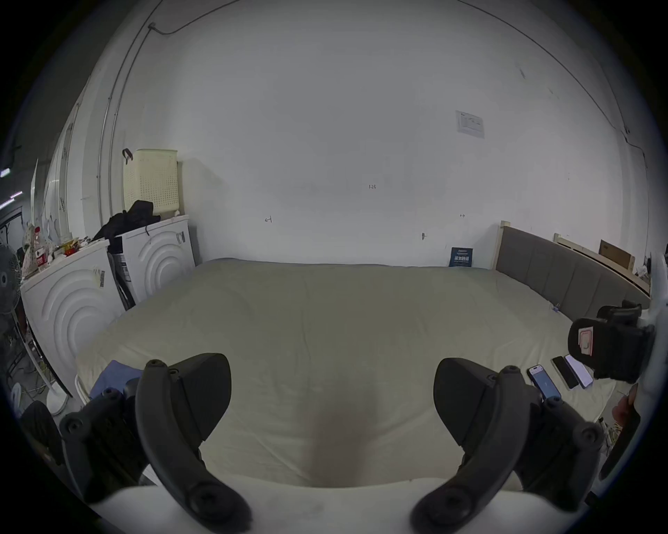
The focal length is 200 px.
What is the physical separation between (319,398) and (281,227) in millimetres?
1038

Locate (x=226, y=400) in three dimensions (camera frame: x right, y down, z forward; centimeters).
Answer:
(-5.3, 6.5, 7.3)

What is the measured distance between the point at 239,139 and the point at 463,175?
145.9cm

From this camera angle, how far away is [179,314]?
60.3cm

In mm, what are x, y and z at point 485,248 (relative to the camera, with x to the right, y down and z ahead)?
(1076, -141, 1133)

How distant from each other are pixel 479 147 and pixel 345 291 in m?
1.283

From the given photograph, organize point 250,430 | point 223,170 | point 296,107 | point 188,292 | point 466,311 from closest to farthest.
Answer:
point 250,430 < point 466,311 < point 188,292 < point 296,107 < point 223,170

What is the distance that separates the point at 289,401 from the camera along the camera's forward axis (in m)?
0.351

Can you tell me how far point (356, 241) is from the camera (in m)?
1.198

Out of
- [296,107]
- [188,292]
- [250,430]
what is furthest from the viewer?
[296,107]

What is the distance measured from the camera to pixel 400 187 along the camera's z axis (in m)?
1.067

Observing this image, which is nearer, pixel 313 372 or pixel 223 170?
pixel 313 372

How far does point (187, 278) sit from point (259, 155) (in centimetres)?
85.3

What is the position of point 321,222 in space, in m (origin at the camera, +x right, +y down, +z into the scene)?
(-0.075, -0.276, 1.173)

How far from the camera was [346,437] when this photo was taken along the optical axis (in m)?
0.278

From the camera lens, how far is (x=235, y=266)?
3.611 feet

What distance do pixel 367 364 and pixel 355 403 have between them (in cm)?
12.1

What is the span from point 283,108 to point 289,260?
0.993 meters

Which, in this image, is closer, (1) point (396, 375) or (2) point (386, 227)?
(1) point (396, 375)

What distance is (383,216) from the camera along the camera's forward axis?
1.136 meters

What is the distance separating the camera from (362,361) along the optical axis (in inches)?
18.46

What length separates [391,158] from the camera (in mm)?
1010

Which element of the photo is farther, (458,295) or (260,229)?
(260,229)
